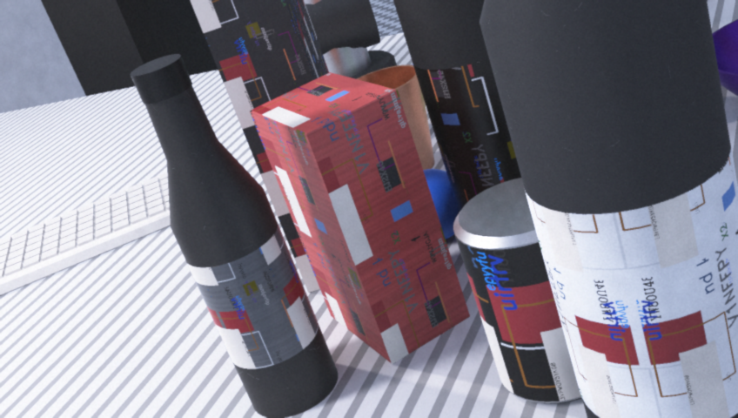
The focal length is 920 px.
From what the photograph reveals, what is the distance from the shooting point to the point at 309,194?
58.1 centimetres

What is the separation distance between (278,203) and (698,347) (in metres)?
0.367

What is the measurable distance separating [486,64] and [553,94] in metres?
0.242

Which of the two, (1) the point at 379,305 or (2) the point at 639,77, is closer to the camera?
(2) the point at 639,77

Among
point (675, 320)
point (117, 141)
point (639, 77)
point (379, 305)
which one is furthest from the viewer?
point (117, 141)

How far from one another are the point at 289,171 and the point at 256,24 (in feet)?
0.366

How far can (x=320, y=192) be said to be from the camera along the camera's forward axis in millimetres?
559

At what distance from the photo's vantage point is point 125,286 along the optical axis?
84.1cm

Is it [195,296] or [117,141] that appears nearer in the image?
[195,296]

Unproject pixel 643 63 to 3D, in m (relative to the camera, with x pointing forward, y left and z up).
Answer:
(0.339, -0.101, 0.053)

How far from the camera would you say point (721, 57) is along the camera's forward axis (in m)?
0.793

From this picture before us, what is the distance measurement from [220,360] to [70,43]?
130.6 cm

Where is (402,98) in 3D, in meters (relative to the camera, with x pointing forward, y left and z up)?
(0.812, -0.029, 0.097)

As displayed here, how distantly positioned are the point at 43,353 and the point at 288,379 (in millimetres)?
300

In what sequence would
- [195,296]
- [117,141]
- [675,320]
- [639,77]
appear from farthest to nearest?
[117,141] → [195,296] → [675,320] → [639,77]

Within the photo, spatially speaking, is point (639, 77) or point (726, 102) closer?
point (639, 77)

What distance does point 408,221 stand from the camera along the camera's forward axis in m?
0.578

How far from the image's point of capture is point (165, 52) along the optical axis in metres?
1.826

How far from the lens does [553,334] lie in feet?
1.607

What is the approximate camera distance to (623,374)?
0.407 meters

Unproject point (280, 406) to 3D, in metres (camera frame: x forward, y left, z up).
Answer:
(0.581, 0.056, -0.124)

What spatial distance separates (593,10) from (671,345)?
0.490 ft

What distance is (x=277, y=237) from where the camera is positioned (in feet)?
1.822
